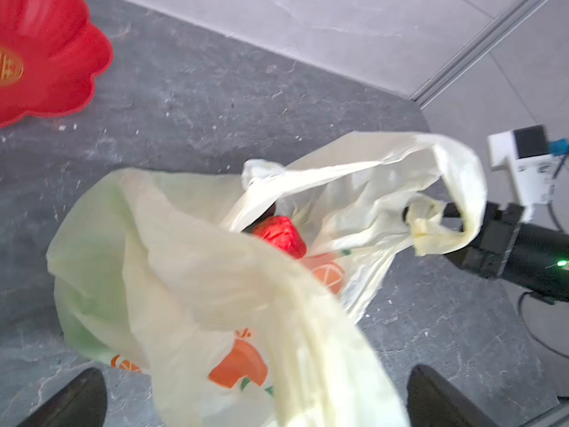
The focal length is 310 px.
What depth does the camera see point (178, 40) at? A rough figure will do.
527mm
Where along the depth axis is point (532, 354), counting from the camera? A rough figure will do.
661mm
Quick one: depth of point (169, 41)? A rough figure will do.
514mm
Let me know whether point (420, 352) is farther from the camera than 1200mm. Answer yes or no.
No
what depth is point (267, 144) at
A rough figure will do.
529mm
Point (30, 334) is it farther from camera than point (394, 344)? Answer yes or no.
No
